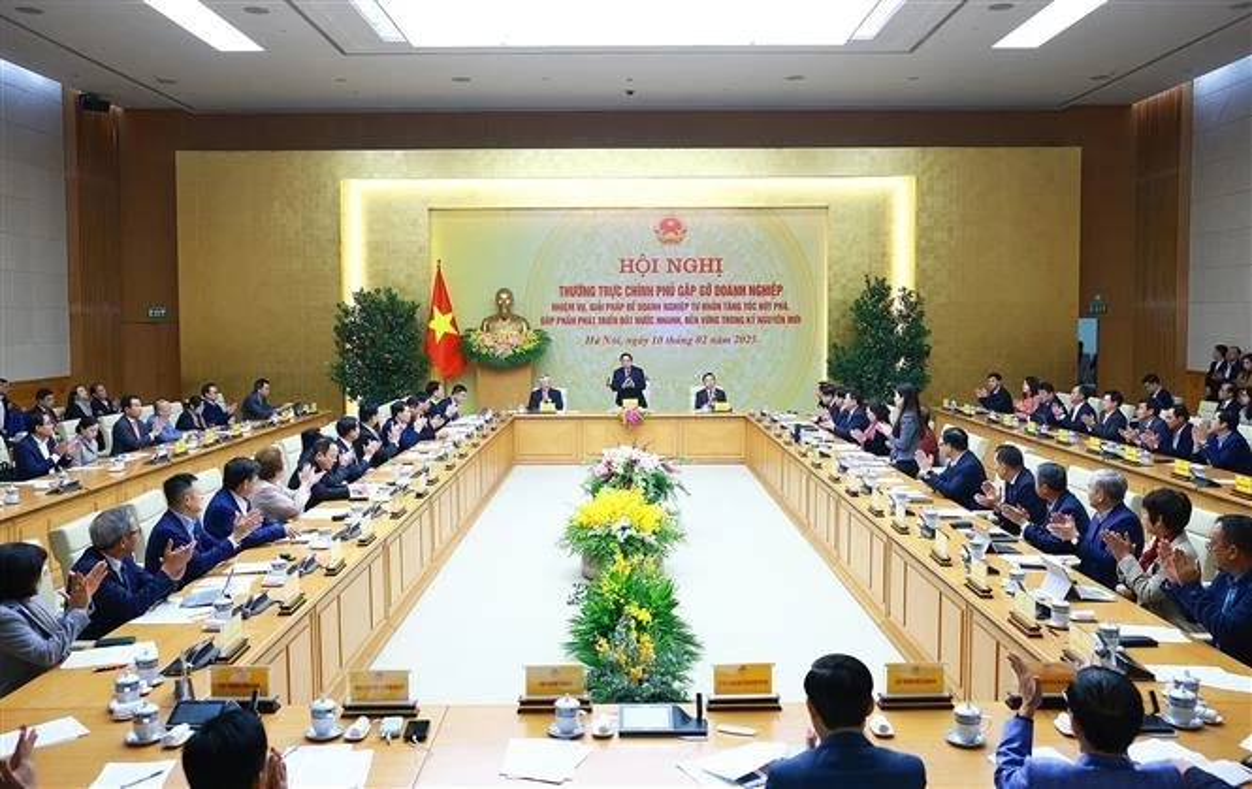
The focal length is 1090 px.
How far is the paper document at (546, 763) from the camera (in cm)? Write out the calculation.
Edge pixels: (504, 754), (583, 762)
True size: about 20.7 cm
Size in pixels = sqrt((583 - 504)^2 + (762 - 754)^2) = 79 px
Depth = focal length * true size / size in pixels = 1090 * 20.7 / 79 = 285.6 cm
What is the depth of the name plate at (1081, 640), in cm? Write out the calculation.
Edge pixels: (1078, 622), (1078, 666)
True size: about 13.9 cm
Size in pixels = 666 - 622 = 44 px
Depth = focal length * true size / size in pixels = 1090 * 13.9 / 44 = 344.3 cm
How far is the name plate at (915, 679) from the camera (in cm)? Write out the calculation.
Edge pixels: (885, 678), (945, 678)
True size: about 17.7 cm
Size in pixels = 945 - 885 = 60 px
Depth = focal length * true size / size in pixels = 1090 * 17.7 / 60 = 321.6 cm
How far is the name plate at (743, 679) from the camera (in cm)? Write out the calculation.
Edge pixels: (712, 679), (773, 679)
True size: about 18.1 cm
Size in pixels = 773 - 712 = 61 px
Depth = focal length * true size / size in pixels = 1090 * 18.1 / 61 = 323.4 cm
